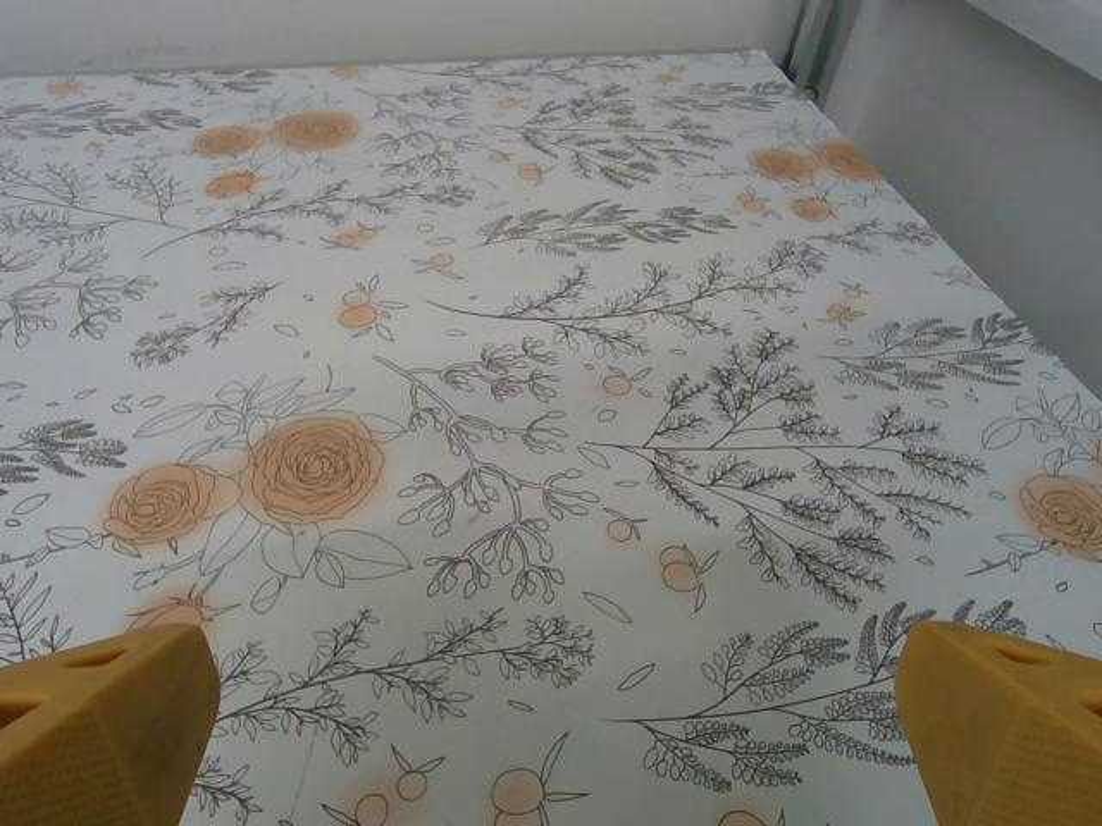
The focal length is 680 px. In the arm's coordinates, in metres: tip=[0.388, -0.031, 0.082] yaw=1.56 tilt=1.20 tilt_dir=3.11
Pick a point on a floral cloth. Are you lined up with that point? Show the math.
Floral cloth: at (553, 420)
Where the gripper would land if lowered straight down: (545, 788)
Gap right in the image ≈ 0.002 m
Gap up in the image ≈ 0.103 m
Image right, in the arm's axes = (cos(yaw), sin(yaw)) = (cos(1.56), sin(1.56)) = (0.011, 1.000)
Image up, in the arm's axes = (-sin(yaw), cos(yaw)) = (-1.000, 0.011)
Move = gap right × image right + gap up × image up = 0.002 × (0.011, 1.000) + 0.103 × (-1.000, 0.011) = (-0.103, 0.003) m
Target = tip + move = (0.388, -0.031) + (-0.103, 0.003) = (0.285, -0.028) m
Length of the move = √((-0.103)² + 0.003²) = 0.103 m
Lined up (within 0.02 m)? 0.103 ≥ 0.02, so no
